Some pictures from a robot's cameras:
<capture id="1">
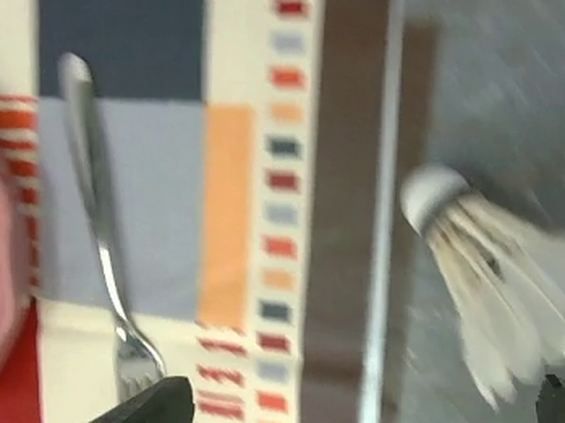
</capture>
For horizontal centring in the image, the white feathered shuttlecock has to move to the left.
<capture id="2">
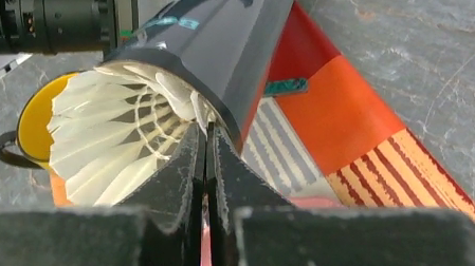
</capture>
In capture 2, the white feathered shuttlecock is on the left.
